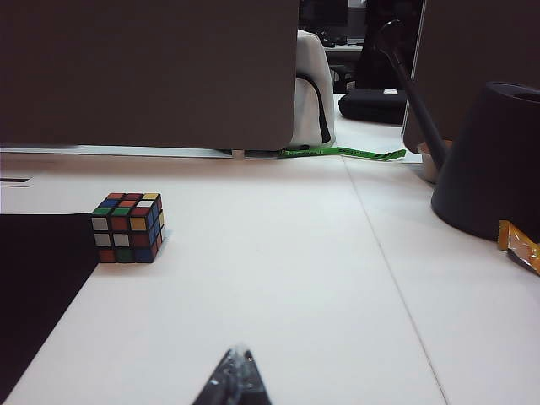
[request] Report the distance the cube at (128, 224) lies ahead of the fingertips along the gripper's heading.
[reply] The cube at (128, 224): 25.8 cm.
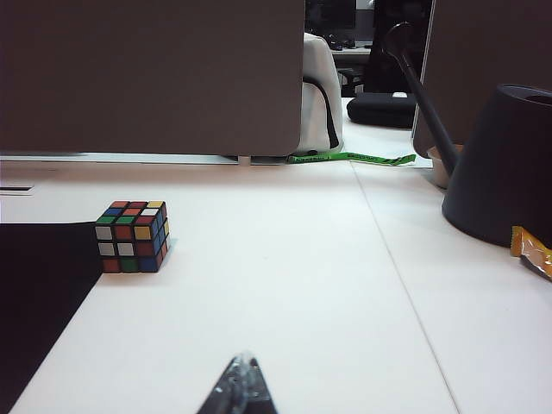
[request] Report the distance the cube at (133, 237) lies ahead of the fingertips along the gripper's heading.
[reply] The cube at (133, 237): 25.6 cm.
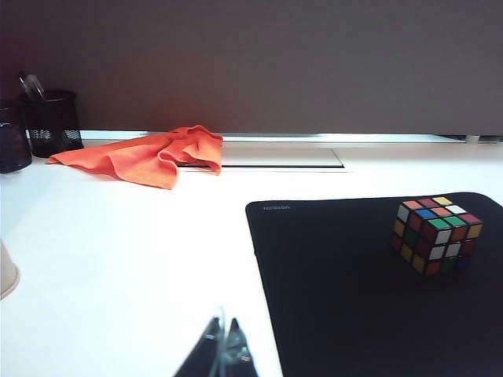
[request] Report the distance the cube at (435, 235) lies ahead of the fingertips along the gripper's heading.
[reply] The cube at (435, 235): 21.4 cm.
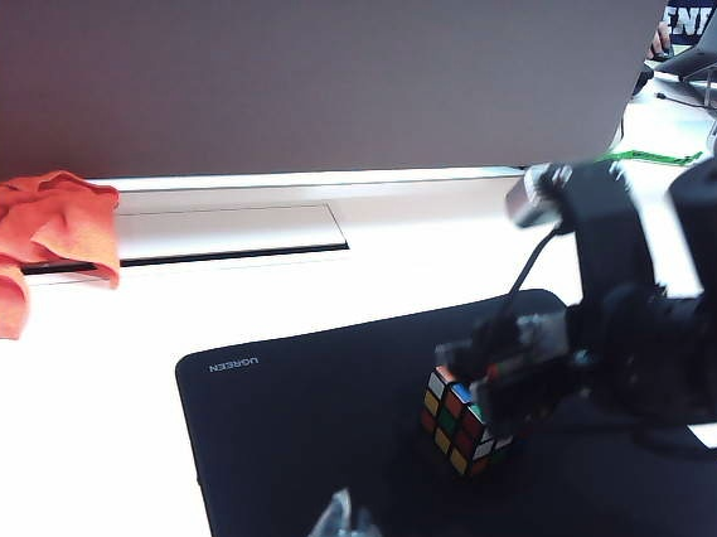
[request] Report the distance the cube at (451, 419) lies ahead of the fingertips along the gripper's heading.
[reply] The cube at (451, 419): 23.3 cm.
